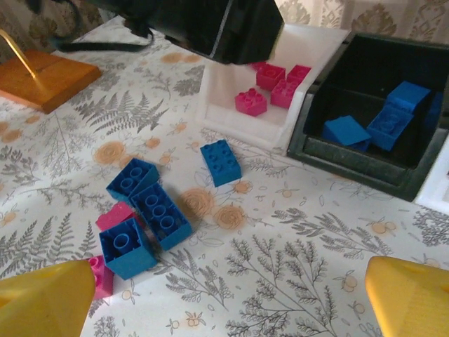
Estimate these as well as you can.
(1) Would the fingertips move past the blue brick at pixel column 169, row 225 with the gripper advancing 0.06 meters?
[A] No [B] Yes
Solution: [A]
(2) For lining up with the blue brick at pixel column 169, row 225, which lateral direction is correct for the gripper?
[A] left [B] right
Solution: [A]
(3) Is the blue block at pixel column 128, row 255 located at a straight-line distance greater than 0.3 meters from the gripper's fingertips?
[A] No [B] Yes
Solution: [A]
